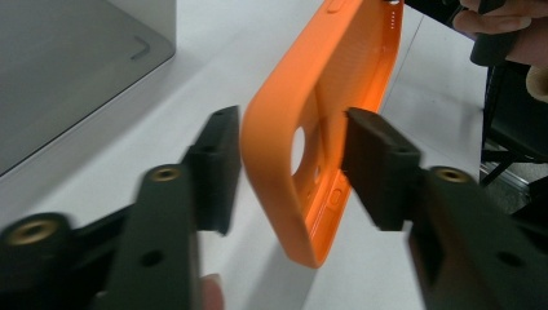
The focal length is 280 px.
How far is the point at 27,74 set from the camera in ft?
0.636

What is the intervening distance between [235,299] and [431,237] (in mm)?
127

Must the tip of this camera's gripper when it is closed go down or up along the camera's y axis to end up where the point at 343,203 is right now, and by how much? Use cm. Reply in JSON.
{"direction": "down", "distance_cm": 2.6}

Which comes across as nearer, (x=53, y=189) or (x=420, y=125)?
(x=53, y=189)

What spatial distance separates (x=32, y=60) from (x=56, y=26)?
4.0 cm

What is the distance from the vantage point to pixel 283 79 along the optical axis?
0.062 metres

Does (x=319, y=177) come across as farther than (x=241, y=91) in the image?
No

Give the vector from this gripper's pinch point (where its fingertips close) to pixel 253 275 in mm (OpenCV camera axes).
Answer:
(-17, 77, 61)

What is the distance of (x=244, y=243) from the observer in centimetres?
17.7

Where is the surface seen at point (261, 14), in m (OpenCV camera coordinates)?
(-0.013, -0.154, 0.305)

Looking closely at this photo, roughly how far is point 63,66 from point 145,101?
63 millimetres

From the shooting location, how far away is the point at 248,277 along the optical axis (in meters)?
0.167

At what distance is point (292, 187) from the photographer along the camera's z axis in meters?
0.063

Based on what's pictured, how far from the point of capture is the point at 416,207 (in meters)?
0.075

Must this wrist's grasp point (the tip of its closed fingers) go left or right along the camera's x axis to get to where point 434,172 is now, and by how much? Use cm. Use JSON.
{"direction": "right", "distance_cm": 3.7}

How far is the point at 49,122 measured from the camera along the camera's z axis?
7.09 inches

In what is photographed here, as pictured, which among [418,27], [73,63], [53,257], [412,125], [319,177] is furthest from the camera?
[418,27]

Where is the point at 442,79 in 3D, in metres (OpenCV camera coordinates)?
(0.204, -0.092, 0.336)

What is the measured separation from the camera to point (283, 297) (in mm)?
166

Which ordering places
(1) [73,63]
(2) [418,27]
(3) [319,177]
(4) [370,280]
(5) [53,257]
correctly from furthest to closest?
(2) [418,27], (1) [73,63], (4) [370,280], (3) [319,177], (5) [53,257]

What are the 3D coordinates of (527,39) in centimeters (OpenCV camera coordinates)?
(18.9, -8.7, 20.8)

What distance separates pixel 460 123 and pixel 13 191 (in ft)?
1.251

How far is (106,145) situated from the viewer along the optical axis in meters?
0.184

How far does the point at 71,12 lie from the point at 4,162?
0.143m

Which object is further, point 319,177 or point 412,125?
point 412,125

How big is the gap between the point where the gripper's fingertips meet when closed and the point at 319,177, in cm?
2.7

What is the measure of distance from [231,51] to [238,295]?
0.207 m
